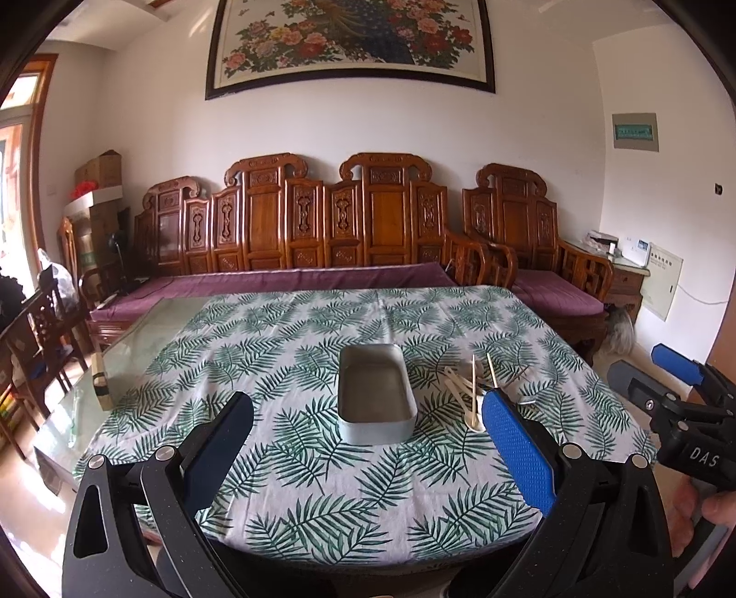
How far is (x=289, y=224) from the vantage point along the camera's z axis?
1.519m

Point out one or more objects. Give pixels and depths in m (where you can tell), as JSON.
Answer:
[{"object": "leaf-print tablecloth", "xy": [322, 331], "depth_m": 0.726}, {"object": "carved wooden sofa", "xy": [295, 230], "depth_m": 1.530}, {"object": "glass tabletop", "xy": [120, 354]}, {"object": "grey rectangular tin", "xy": [375, 398], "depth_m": 0.510}, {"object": "small wooden block", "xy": [100, 380]}]

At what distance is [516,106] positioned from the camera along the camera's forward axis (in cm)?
128.2

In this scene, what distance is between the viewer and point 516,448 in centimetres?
8.2

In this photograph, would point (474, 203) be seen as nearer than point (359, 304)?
No

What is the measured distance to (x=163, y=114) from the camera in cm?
119.3

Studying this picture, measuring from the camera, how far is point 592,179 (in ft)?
4.756

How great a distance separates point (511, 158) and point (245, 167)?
5.394 feet

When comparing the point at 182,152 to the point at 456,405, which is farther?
the point at 182,152

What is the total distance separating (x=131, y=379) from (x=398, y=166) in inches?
61.62

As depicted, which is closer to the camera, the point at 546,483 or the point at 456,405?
the point at 546,483

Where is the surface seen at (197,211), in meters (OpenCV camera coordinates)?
(-1.080, -0.642, 1.477)

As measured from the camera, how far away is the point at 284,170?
4.704ft

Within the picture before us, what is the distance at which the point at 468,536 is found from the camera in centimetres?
26.2

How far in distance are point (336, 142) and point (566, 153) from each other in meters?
1.601

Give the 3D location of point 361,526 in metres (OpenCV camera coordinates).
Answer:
(-0.007, 0.272, 0.286)

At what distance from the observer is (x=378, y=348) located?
577 mm

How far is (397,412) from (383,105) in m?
1.624
